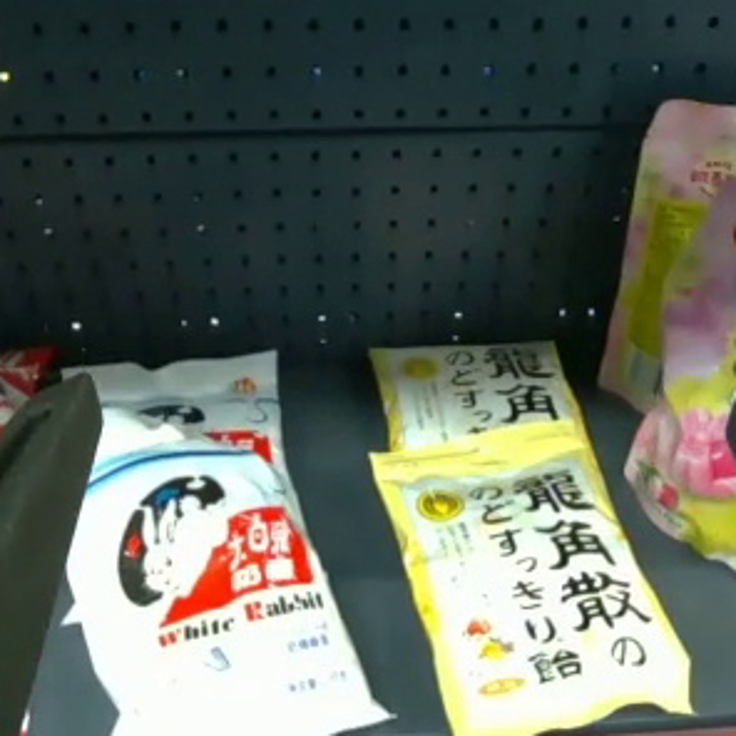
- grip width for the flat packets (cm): 10.8
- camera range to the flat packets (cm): 39.1
